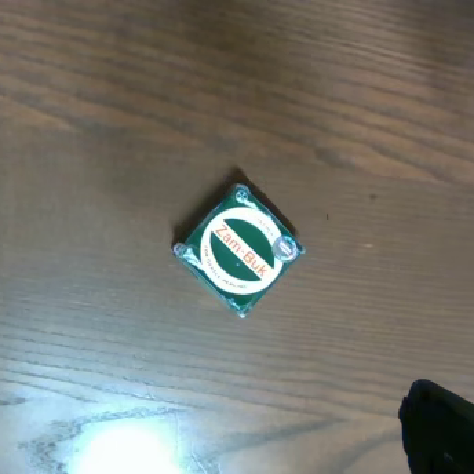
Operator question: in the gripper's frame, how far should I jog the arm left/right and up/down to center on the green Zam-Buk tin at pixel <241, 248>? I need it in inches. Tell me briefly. You'd move 1 inch to the right and 2 inches down.
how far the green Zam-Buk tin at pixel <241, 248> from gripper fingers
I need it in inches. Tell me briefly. Roughly 8 inches.
